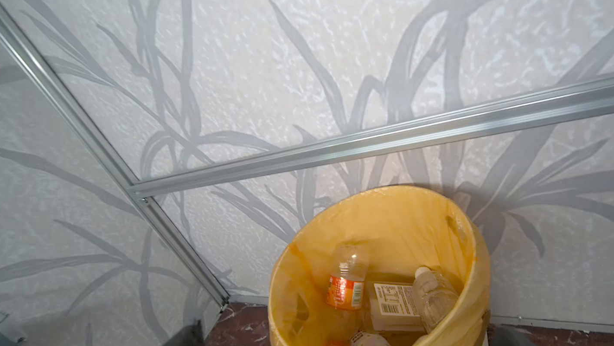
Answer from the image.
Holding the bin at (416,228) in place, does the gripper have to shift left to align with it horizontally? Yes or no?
no
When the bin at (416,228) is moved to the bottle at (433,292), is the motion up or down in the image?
down
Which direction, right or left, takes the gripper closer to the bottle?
right
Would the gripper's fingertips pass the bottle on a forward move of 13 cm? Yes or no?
no
